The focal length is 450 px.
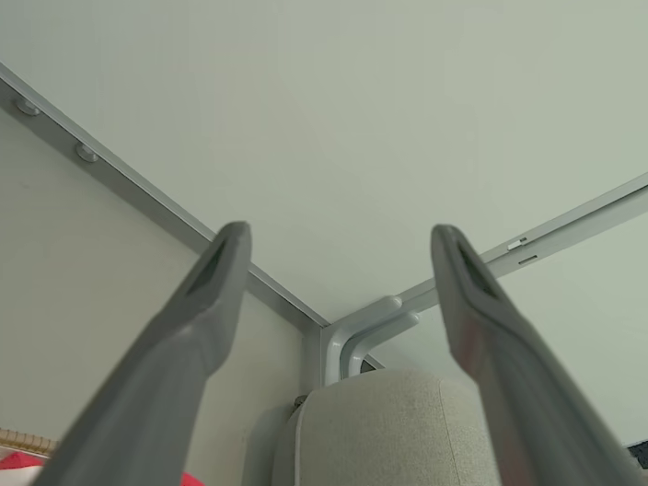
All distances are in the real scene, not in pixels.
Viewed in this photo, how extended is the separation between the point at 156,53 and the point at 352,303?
56.9cm

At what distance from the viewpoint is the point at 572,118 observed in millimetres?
649

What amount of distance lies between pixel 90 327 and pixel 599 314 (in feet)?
3.169

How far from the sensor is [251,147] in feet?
2.232

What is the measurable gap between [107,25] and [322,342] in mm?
684

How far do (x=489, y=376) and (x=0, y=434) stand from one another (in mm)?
405

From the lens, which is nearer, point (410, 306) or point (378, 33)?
point (378, 33)

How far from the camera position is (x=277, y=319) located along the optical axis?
38.07 inches

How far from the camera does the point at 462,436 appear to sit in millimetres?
573

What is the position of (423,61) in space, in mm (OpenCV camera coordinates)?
(136, -246, 598)

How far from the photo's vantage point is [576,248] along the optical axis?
2.669 ft

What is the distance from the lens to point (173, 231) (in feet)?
2.750

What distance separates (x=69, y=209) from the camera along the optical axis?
2.236ft

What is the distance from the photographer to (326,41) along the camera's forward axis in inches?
22.93

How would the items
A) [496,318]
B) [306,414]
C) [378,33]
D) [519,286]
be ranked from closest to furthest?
[496,318] < [378,33] < [306,414] < [519,286]

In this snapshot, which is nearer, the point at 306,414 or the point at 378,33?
the point at 378,33

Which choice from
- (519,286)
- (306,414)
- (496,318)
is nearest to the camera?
(496,318)

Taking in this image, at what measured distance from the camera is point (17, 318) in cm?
54.3

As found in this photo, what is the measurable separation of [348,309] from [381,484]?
41.7 cm

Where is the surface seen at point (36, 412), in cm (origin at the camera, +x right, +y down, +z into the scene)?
(-33.2, 19.7, 50.6)

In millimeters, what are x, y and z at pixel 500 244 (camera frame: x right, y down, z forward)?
(324, 2, 810)

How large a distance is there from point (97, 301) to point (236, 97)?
35.7cm

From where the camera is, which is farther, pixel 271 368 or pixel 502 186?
pixel 271 368
